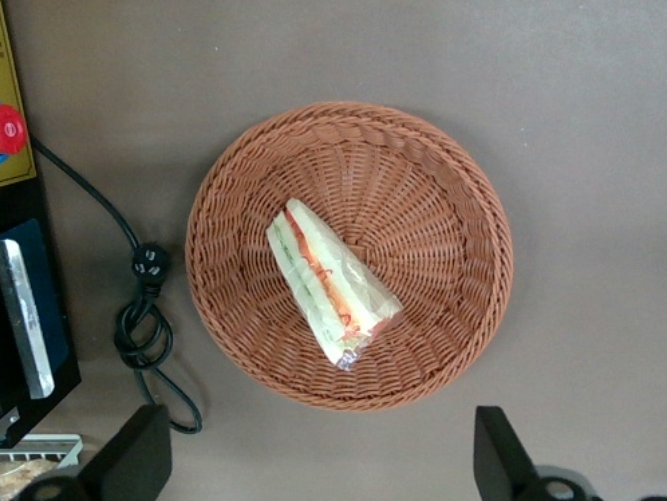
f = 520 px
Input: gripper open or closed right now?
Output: Open
Input: How far is the basket at (x=442, y=227) from where the picture was taken?
Output: The basket at (x=442, y=227) has a depth from the camera of 19.0 inches.
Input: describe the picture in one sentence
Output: A wrapped sandwich sits in a round woven basket on a grey surface, with a coiled black cable and a dark device with a red button to the left.
Input: Is the spot at (x=664, y=101) nearer the camera than the spot at (x=600, y=401), or is it the reverse?
Output: Between the spot at (x=664, y=101) and the spot at (x=600, y=401), the lens is nearest to the spot at (x=664, y=101).
Input: The spot at (x=28, y=185) is how far from the spot at (x=178, y=221)?
Output: The direct distance between the spot at (x=178, y=221) and the spot at (x=28, y=185) works out to 5.4 inches.
Input: If I drew a straight line from the sandwich at (x=331, y=283) to the basket at (x=442, y=227), how long would it be?
Output: Between the sandwich at (x=331, y=283) and the basket at (x=442, y=227), the distance is 5.0 inches.
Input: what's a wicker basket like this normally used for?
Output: It's normally used for holding or serving food and other small items.
